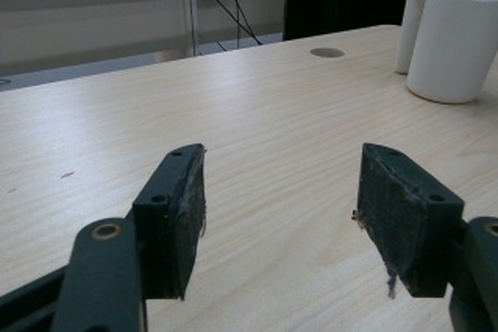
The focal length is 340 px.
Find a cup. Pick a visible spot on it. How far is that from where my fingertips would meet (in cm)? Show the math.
Where the fingertips would meet: at (284, 167), depth ≈ 11.4 cm
Cup: at (455, 27), depth ≈ 29.7 cm
Ahead = object depth - fingertip depth = 29.7 - 11.4 = 18.3 cm
Right of the fingertips ≈ 16.7 cm
Down from the fingertips ≈ -11.2 cm
Total distance = sqrt(ahead^2 + right^2 + down^2) = sqrt(18.3^2 + 16.7^2 + (-11.2)^2) = 27.2 cm
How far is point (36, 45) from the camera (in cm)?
130.1
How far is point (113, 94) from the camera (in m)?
0.353
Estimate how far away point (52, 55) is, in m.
1.347
